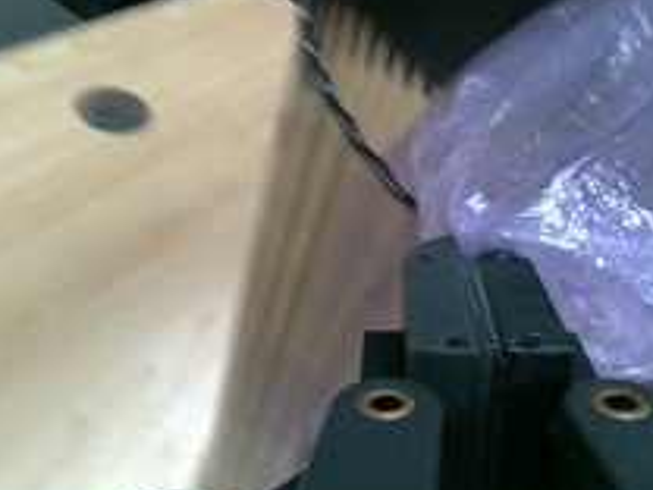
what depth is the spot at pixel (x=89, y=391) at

About 35 cm.

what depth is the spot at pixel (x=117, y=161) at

About 47 cm.

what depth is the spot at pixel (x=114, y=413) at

About 35 cm.

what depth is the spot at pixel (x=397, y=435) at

About 7 cm.

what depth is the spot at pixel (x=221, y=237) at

About 45 cm.

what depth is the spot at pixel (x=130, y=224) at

About 43 cm.

